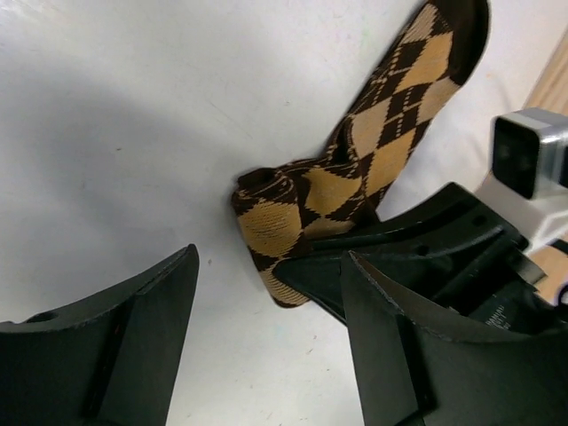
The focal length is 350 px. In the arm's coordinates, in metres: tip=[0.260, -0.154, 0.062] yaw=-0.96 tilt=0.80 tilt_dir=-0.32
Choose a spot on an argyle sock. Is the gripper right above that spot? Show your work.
Argyle sock: at (288, 204)
Going straight down, the gripper lands at: (208, 215)
Error right in the image ~ 0.031 m
Error up in the image ~ 0.008 m
Image right, in the arm's axes = (cos(yaw), sin(yaw)) = (cos(-0.96), sin(-0.96)) = (0.574, -0.819)
Image up, in the arm's axes = (-sin(yaw), cos(yaw)) = (0.819, 0.574)
Move = error right * image right + error up * image up = 0.031 * (0.574, -0.819) + 0.008 * (0.819, 0.574) = (0.024, -0.021) m
Goal = tip + move = (0.260, -0.154) + (0.024, -0.021) = (0.284, -0.175) m
Distance to move = sqrt(0.024**2 + (-0.021)**2) = 0.032 m
Lined up (within 0.02 m)? 0.032 >= 0.02, so no
